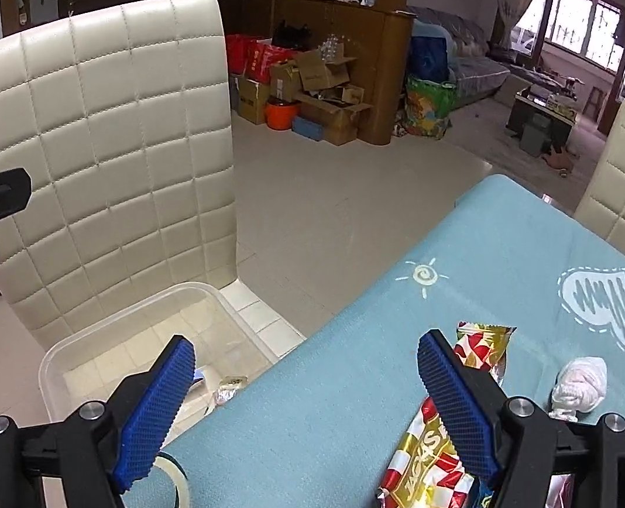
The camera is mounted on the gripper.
Q: Which sits in front relative to the camera, the point at (188, 141) or the checked wrapper at (417, 505)?
(A) the checked wrapper at (417, 505)
(B) the point at (188, 141)
A: (A)
Q: Find the distance between the bench at (511, 265) and the camera.
(A) 55 centimetres
(B) 33 centimetres
A: (B)
Q: Check the photo: how much farther is the point at (191, 332) than the point at (433, 371)?
(A) 49 centimetres
(B) 8 centimetres
(C) 27 centimetres
(D) 15 centimetres
A: (A)
Q: how far away is the point at (188, 141) from the bench at (511, 265)
(A) 60 centimetres
(B) 42 centimetres
(C) 87 centimetres
A: (B)
Q: Verify: the point at (524, 107) has smaller depth from the camera than the point at (244, 298).
(A) No
(B) Yes
A: (A)
Q: Please estimate how far the checked wrapper at (417, 505) lies from the point at (244, 298).
(A) 54 centimetres
(B) 116 centimetres
(C) 25 centimetres
A: (A)
Q: Report the depth value at the point at (570, 340).
(A) 113 centimetres
(B) 26 centimetres
(C) 69 centimetres
(D) 43 centimetres
A: (B)
